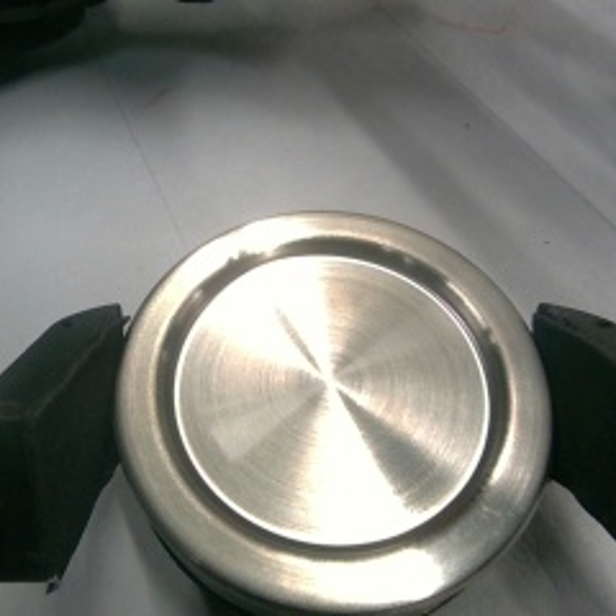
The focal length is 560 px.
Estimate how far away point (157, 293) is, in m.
0.09
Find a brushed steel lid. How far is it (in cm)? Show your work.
Pixel: (334, 404)
Opposite edges: (119, 413), (547, 413)
Apparent size = 547 - 119 = 428 px
Real size: about 6.1 cm
Distance from the camera = focal length * real size / apparent size = 560 * 6.1 / 428 = 8.0 cm
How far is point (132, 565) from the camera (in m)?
0.10
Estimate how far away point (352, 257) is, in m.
0.09
